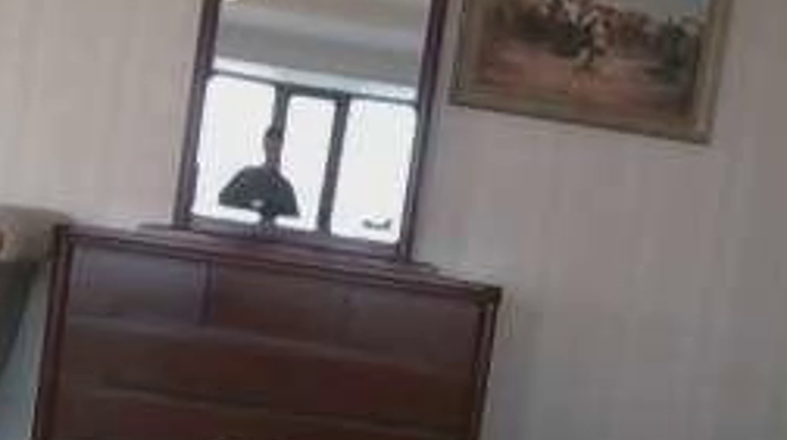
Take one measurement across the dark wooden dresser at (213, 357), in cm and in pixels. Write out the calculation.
Real size ≈ 113.0 cm
Edges: (47, 338), (482, 390)
Apparent size = √((482 - 47)² + (390 - 338)²) = 438 px
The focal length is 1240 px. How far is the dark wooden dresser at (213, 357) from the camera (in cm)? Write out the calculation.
Distance from the camera = focal length · real size / apparent size = 1240 · 113.0 / 438 = 319.9 cm
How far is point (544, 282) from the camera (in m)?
3.785
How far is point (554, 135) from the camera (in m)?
3.752
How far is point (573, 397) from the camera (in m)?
3.820
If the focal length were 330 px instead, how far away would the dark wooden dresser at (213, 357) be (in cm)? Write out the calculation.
Distance from the camera = focal length · real size / apparent size = 330 · 113.0 / 438 = 85.1 cm
